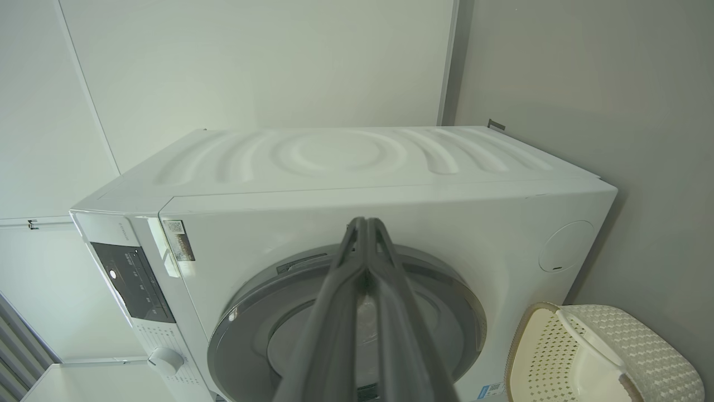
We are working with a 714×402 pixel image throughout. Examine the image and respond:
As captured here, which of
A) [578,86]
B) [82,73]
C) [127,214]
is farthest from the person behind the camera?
[82,73]

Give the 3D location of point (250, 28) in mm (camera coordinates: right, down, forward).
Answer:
(-277, -454, 724)

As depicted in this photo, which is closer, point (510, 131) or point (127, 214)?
point (127, 214)

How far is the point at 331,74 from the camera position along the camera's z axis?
80.0cm

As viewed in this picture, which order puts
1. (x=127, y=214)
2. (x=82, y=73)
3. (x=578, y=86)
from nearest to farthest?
(x=127, y=214) < (x=578, y=86) < (x=82, y=73)

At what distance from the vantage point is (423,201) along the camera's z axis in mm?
324

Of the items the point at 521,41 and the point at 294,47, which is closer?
the point at 521,41

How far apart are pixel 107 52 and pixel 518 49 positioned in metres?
1.001

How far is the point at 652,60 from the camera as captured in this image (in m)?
0.327

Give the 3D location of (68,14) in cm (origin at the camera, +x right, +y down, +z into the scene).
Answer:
(-72.4, -46.8, 64.9)

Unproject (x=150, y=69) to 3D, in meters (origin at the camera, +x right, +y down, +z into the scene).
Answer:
(-0.556, -0.354, 0.734)

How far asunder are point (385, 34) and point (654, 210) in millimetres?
722

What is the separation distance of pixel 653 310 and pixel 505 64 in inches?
19.70

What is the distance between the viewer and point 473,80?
0.688m

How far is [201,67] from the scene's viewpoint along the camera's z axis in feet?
2.457

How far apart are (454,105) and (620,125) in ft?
1.505

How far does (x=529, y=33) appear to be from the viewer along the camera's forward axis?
0.514m

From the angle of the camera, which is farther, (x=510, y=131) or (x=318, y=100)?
(x=318, y=100)

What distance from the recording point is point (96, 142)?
788 mm

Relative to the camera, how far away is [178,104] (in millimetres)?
778

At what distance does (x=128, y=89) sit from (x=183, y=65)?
6.76 inches

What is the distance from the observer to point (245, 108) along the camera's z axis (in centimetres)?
80.5

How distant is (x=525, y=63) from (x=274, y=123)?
651 mm
